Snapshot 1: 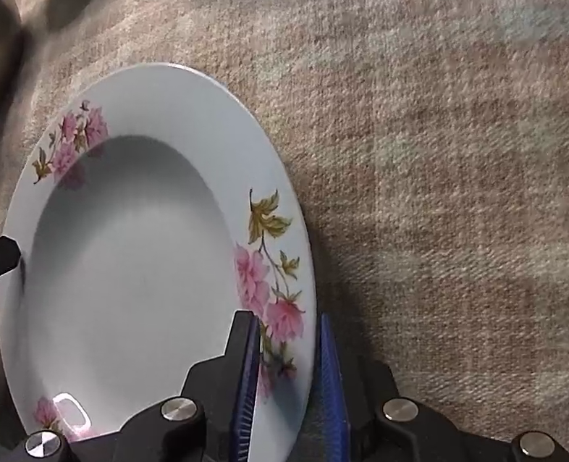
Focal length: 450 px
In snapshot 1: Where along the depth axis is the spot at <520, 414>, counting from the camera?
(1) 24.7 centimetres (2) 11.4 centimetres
(2)
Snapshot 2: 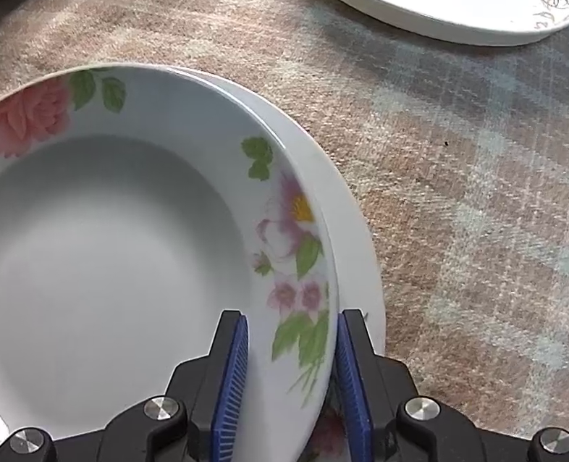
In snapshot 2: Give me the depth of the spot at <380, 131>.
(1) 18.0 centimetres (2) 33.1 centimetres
(1)
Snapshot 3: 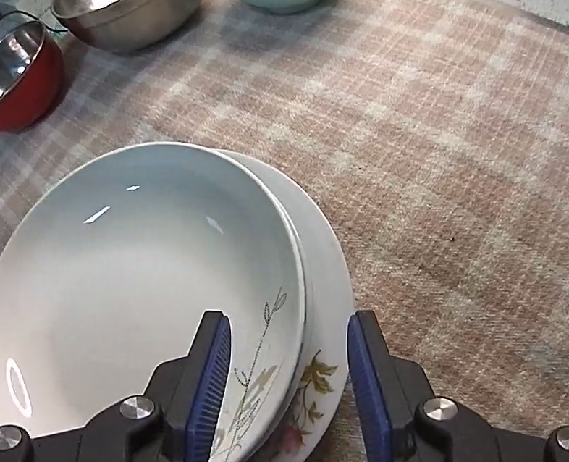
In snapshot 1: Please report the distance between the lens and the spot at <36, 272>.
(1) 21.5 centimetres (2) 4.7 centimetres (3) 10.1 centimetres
(1)
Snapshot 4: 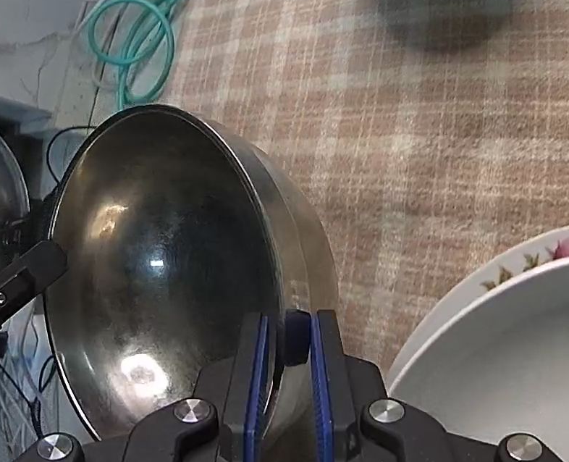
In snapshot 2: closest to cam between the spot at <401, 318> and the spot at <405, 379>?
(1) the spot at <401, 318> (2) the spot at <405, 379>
(2)
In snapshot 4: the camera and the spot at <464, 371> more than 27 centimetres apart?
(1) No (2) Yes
(1)
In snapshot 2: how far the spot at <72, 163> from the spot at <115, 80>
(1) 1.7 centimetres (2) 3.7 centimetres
(2)
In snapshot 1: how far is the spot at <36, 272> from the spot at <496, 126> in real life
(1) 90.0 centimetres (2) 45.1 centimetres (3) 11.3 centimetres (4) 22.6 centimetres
(4)
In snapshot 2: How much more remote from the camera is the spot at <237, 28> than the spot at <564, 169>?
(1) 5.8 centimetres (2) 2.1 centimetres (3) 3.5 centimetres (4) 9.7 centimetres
(3)
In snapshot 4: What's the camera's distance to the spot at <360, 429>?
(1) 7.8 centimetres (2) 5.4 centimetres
(1)
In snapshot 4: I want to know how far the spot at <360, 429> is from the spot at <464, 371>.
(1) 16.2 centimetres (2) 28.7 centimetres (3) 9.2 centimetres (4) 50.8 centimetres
(3)
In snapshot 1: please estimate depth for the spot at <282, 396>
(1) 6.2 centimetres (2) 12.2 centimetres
(2)
